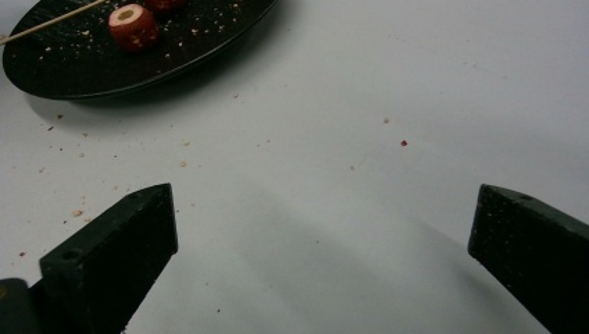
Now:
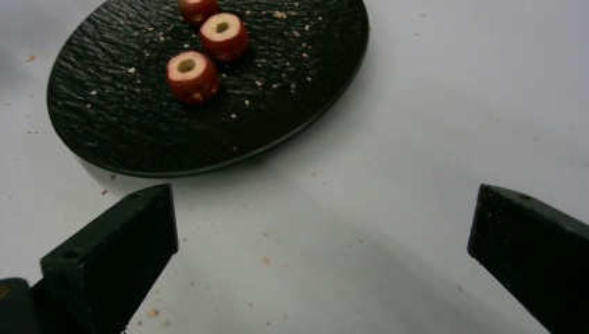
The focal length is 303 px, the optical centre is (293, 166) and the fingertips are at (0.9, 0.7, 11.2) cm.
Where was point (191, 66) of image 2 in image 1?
[130, 15]
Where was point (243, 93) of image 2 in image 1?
[179, 40]
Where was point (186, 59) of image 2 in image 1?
[126, 10]
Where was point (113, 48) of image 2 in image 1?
[71, 17]
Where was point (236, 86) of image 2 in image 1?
[175, 36]
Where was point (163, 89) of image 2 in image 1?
[110, 44]
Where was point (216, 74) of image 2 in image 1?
[153, 22]
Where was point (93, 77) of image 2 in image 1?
[50, 38]
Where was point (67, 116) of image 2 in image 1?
[20, 66]
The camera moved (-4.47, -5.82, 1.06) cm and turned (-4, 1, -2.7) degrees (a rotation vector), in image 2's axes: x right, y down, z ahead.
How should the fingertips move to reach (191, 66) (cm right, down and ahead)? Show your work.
Same point in image 1: (130, 15)
Lens distortion: small
With the camera's turn undone = (130, 15) rotated by (4, -1, 2.7) degrees = (125, -22)
Disparity in y = -22 - 66 = -88 px
Pixels from centre = -22 - 166 = -188 px
Depth = (focal length * move down - pixels from centre * move ahead) / disparity = (303 * (-5.82) - (-188) * 1.06) / (-88) = (-1763.46 - (-199.28)) / (-88) = -1564.18 / (-88) = 17.8 cm
Right of the camera = (x - centre x) * depth / focal length = (191 - 293) * 17.8 / 303 = -6.0 cm
Down from the camera = (y - centre y) * depth / focal length = (66 - 166) * 17.8 / 303 = -5.9 cm
From the fingertips = (right, down, depth) - fingertips = (-6.0, -5.9, 17.8) - (0.9, 0.7, 11.2) = (-6.9, -6.6, 6.6) cm
Between the fingers? no
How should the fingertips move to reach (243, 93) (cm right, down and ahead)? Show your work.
Same point in image 1: (179, 40)
Lens distortion: small
With the camera's turn undone = (179, 40) rotated by (4, -1, 2.7) degrees = (176, 8)
Disparity in y = 8 - 93 = -85 px
Pixels from centre = 8 - 166 = -158 px
Depth = (focal length * move down - pixels from centre * move ahead) / disparity = (303 * (-5.82) - (-158) * 1.06) / (-85) = (-1763.46 - (-167.48)) / (-85) = -1595.98 / (-85) = 18.8 cm
Right of the camera = (x - centre x) * depth / focal length = (243 - 293) * 18.8 / 303 = -3.1 cm
Down from the camera = (y - centre y) * depth / focal length = (93 - 166) * 18.8 / 303 = -4.5 cm
From the fingertips = (right, down, depth) - fingertips = (-3.1, -4.5, 18.8) - (0.9, 0.7, 11.2) = (-4.0, -5.2, 7.6) cm
Between the fingers? no
